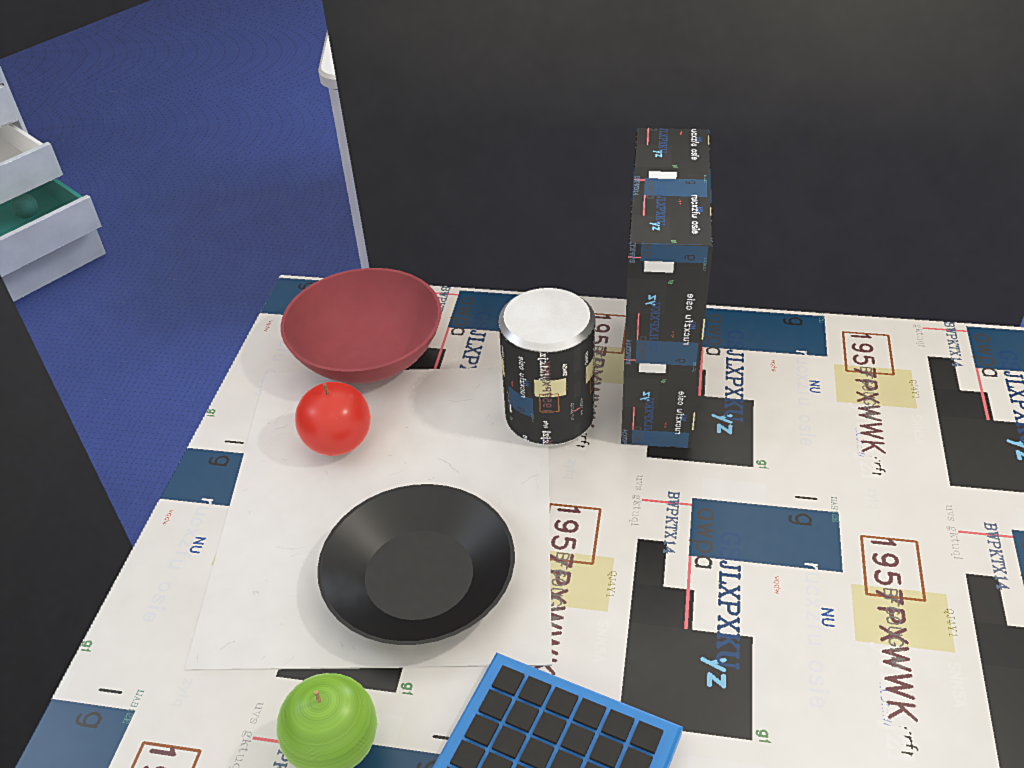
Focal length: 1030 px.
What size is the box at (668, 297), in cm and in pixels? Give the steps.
Actual span ~ 24.9 cm
Endpoints: (662, 446), (675, 129)
Span in the image = sqrt((675 - 662)**2 + (446 - 129)**2) = 317 px
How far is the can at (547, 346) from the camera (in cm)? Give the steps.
Actual span ~ 12.5 cm
Endpoints: (547, 288), (547, 444)
Span in the image = 444 - 288 = 156 px
Distance from the camera = focal length * actual span / span in the image = 1030 * 12.5 / 156 = 82.5 cm
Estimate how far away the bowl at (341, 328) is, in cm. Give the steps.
Actual span ~ 13.8 cm
Endpoints: (282, 337), (440, 314)
Span in the image = sqrt((440 - 282)**2 + (337 - 314)**2) = 160 px
Distance from the camera = focal length * actual span / span in the image = 1030 * 13.8 / 160 = 88.8 cm
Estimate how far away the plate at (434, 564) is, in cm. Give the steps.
Actual span ~ 14.0 cm
Endpoints: (318, 564), (514, 564)
Span in the image = 514 - 318 = 196 px
Distance from the camera = focal length * actual span / span in the image = 1030 * 14.0 / 196 = 73.6 cm
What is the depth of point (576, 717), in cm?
64.5
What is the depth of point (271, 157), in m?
2.489
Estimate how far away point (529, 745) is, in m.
0.633
